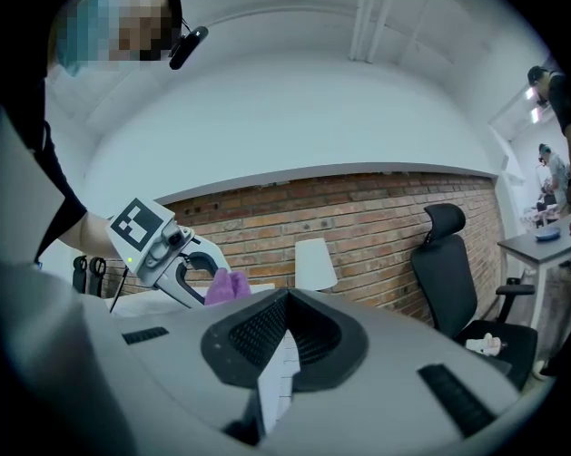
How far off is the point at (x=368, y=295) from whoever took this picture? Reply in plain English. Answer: Looks like 0.563 m.
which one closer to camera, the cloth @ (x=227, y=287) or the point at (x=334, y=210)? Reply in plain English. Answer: The cloth @ (x=227, y=287) is closer.
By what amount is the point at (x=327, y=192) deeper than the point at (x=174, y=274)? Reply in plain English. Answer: About 0.502 m further away.
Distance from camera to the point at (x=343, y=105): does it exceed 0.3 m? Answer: Yes.
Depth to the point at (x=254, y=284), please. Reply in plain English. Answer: Depth: 0.605 m.
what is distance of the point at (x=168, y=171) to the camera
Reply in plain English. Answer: 0.585 m, roughly.
